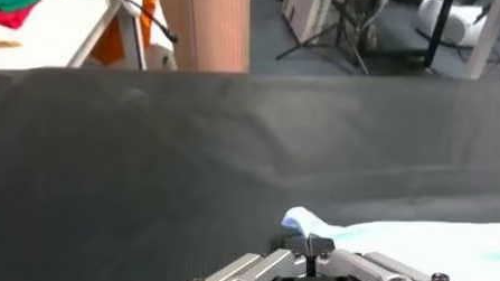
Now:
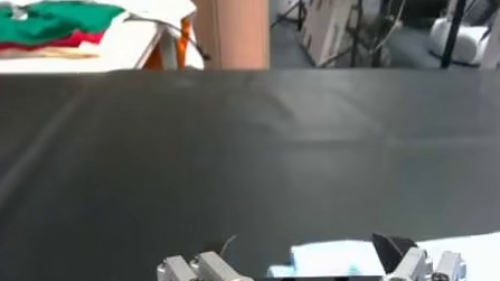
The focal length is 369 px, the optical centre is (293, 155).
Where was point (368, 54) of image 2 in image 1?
[355, 31]
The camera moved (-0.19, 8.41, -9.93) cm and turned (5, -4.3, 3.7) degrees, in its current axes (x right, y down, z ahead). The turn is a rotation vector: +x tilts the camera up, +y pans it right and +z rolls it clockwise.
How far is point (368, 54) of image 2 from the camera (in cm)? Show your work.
In image 1: (355, 31)
Lens distortion: small
Corrected for the turn = (355, 31) rotated by (-5, 4.3, -3.7) degrees = (375, 60)
Disparity in x = 375 − 368 = 7 px, too small to triangulate
Estimated depth ≈ 269.8 cm
